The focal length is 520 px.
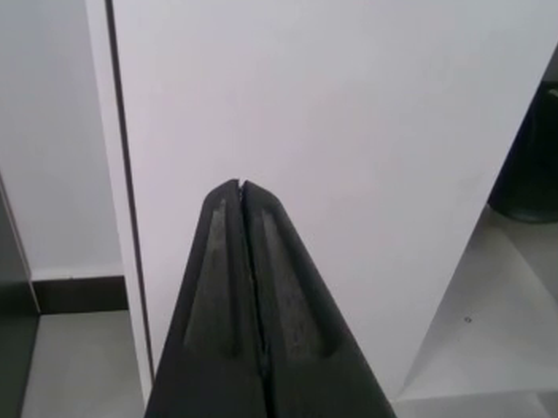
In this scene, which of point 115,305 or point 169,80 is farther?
point 115,305

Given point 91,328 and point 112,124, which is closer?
point 112,124

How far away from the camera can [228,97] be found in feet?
0.963

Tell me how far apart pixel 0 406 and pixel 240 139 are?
454 mm

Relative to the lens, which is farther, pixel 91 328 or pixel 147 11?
pixel 91 328

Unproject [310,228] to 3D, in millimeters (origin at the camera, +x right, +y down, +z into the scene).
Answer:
(21, 13, 370)

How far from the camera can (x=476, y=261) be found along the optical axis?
0.688 metres

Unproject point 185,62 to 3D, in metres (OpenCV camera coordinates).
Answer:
(-0.051, -0.078, 0.275)

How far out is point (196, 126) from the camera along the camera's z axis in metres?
0.301

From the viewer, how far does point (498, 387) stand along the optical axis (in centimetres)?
56.9

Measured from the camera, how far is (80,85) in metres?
0.530

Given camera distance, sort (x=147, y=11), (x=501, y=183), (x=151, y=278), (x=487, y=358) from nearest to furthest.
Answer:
(x=147, y=11) < (x=151, y=278) < (x=501, y=183) < (x=487, y=358)

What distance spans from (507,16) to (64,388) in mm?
620

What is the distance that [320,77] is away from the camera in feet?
0.980

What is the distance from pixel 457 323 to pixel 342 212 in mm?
322

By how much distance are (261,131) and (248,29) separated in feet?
0.203

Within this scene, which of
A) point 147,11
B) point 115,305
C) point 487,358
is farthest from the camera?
point 115,305

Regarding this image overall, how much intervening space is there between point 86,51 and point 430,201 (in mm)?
363

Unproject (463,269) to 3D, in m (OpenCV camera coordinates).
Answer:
(0.222, 0.075, 0.676)

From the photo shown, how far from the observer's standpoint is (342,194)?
357 millimetres

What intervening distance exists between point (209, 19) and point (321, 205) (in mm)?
149

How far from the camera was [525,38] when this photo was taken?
12.25 inches

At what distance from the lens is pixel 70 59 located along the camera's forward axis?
511mm
